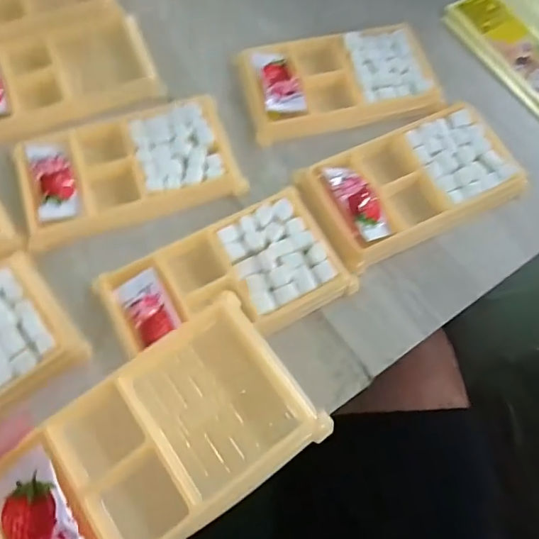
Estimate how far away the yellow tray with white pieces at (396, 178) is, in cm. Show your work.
Edges: (320, 228), (500, 139)
Actual span ≈ 12.9 cm
Span in pixels = √((500 - 320)² + (228 - 139)²) = 201 px
Focal length ≈ 470 px
Depth = focal length · actual span / span in pixels = 470 · 12.9 / 201 = 30.2 cm
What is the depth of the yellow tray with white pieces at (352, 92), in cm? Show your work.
Edges: (246, 101), (430, 65)
Actual span ≈ 13.2 cm
Span in pixels = √((430 - 246)² + (101 - 65)²) = 187 px
Depth = focal length · actual span / span in pixels = 470 · 13.2 / 187 = 33.2 cm
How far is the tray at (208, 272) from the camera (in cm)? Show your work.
Edges: (117, 336), (326, 238)
Actual span ≈ 13.4 cm
Span in pixels = √((326 - 117)² + (336 - 238)²) = 231 px
Depth = focal length · actual span / span in pixels = 470 · 13.4 / 231 = 27.3 cm
